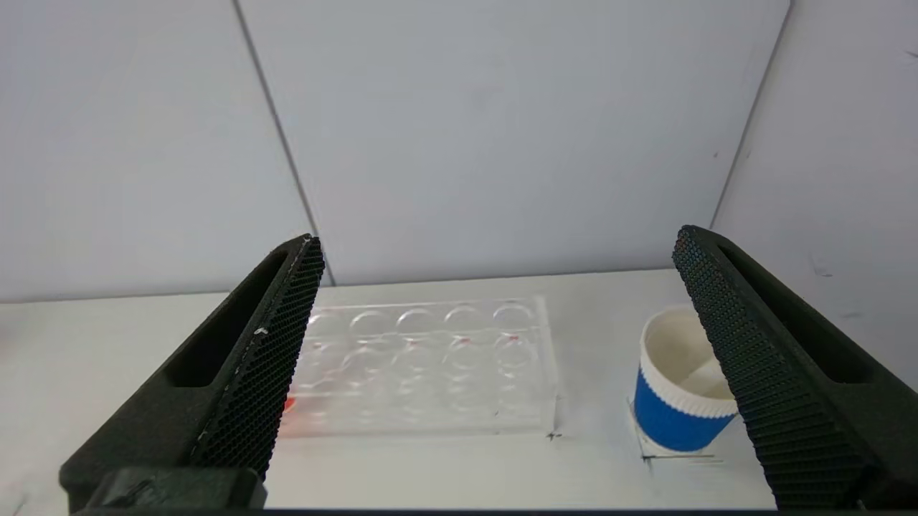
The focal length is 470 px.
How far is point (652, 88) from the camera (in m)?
0.377
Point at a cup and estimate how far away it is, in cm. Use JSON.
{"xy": [683, 396], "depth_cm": 28.2}
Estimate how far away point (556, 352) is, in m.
0.415
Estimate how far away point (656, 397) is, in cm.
30.3
